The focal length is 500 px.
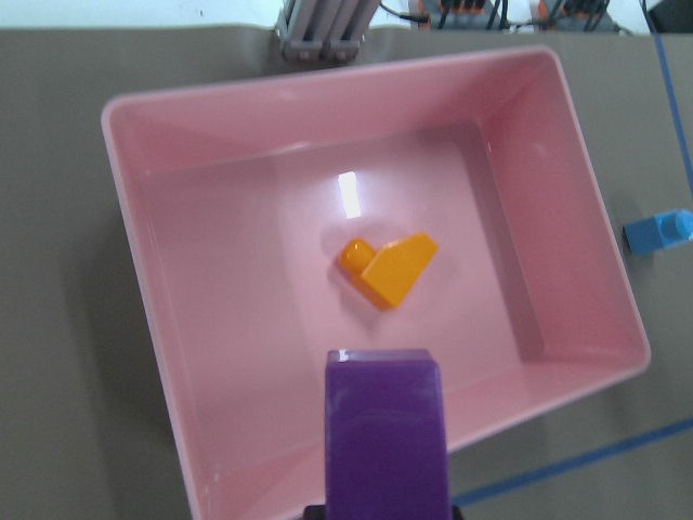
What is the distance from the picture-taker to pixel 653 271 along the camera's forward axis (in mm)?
511

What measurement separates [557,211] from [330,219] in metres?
0.184

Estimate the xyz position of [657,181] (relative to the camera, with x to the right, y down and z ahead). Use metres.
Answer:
(0.329, -0.086, 0.532)

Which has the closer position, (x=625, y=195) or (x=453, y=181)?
(x=453, y=181)

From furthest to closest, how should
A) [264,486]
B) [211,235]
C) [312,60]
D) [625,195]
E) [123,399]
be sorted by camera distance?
[625,195]
[312,60]
[211,235]
[123,399]
[264,486]

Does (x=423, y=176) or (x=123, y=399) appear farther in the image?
(x=423, y=176)

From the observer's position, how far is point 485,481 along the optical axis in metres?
0.418

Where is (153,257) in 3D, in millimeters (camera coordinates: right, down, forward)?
(-136, -4, 353)

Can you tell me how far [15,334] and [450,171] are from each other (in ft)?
1.183

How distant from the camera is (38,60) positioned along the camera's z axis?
36.9 cm

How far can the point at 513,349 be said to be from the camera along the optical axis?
0.447m

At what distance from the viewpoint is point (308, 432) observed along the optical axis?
1.248 feet

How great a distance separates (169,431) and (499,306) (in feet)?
0.947

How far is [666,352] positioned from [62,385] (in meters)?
0.533

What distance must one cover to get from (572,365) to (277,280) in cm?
24.8

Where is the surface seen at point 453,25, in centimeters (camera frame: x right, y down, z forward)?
(12.2, -27.4, 58.1)

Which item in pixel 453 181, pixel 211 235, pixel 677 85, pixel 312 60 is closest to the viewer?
pixel 211 235

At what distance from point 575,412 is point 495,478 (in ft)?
0.329

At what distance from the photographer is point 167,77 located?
1.291ft

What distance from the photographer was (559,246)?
0.416 metres

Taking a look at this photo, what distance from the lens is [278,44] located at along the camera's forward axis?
42.0 centimetres

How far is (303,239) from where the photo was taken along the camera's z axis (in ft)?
1.323

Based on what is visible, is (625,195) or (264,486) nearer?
(264,486)
